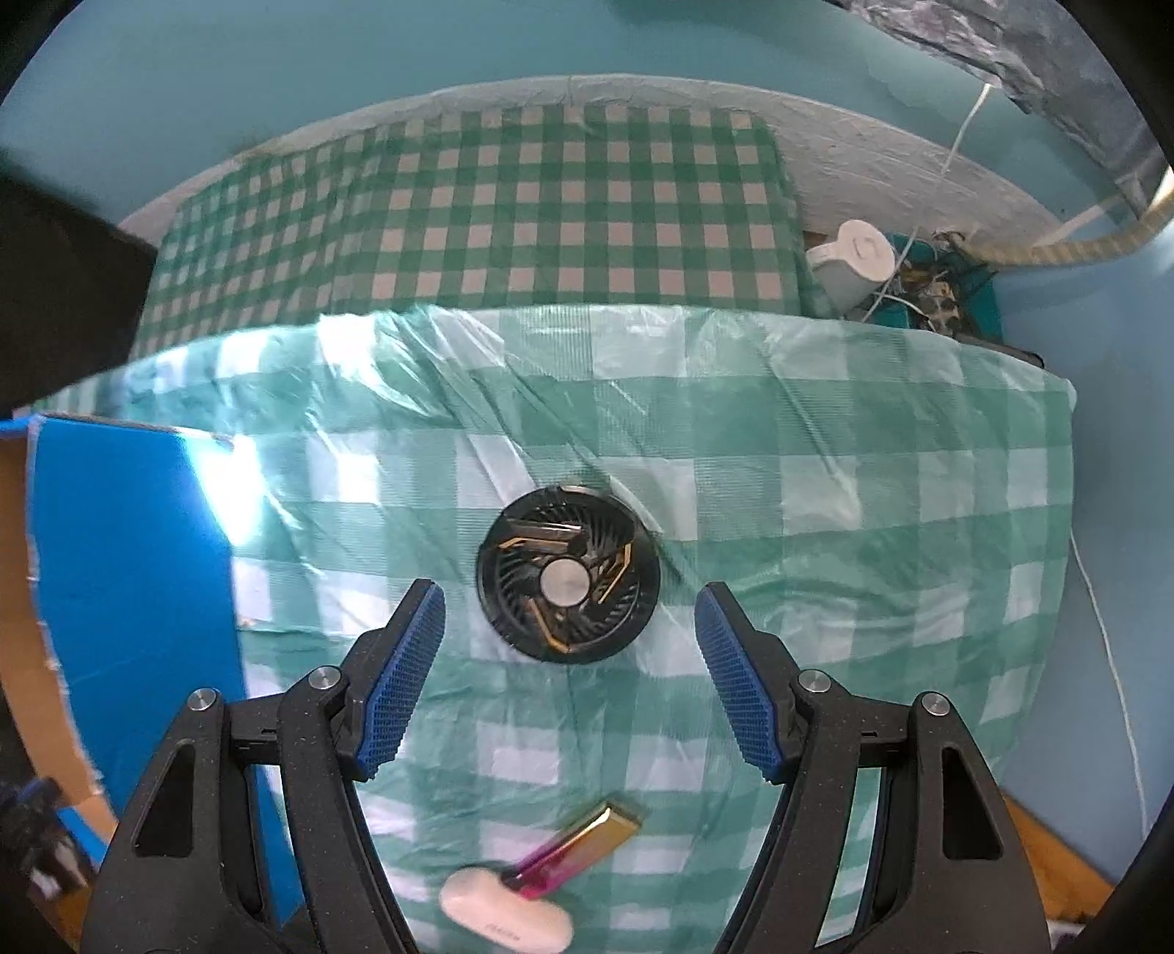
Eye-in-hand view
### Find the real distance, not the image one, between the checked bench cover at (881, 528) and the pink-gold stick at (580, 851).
around 19.1 cm

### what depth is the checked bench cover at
around 15.2 cm

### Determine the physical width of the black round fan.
around 5.7 cm

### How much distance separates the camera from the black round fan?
around 13.5 cm

